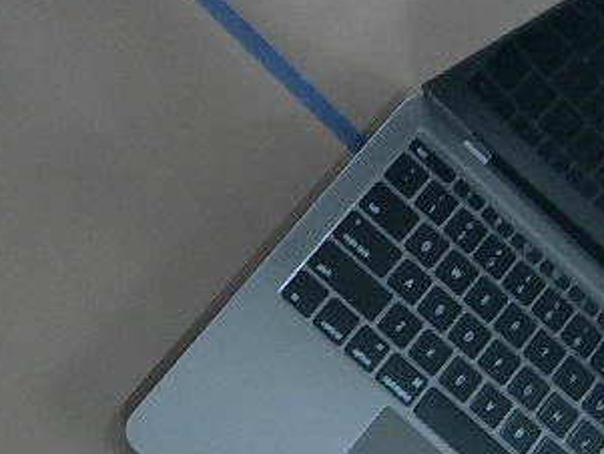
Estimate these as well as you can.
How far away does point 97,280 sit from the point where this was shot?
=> 0.407 m.
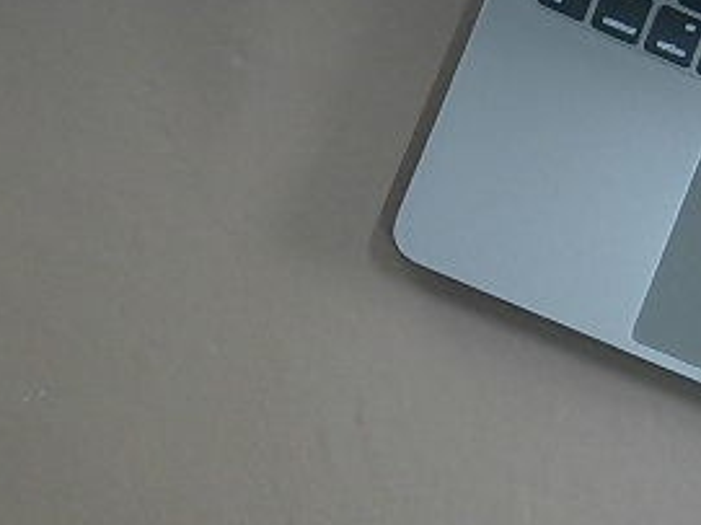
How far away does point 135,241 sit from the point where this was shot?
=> 0.382 m.
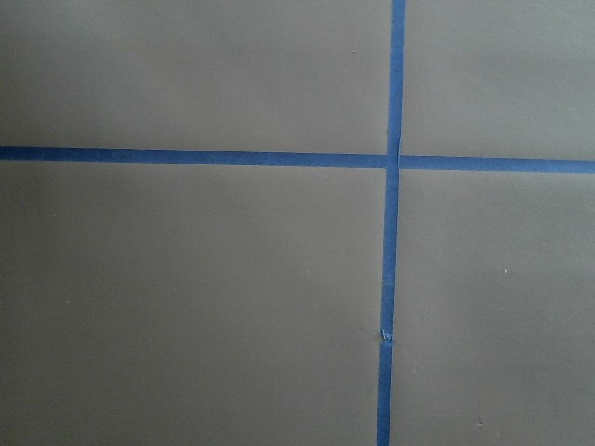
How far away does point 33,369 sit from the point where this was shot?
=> 0.324 m.
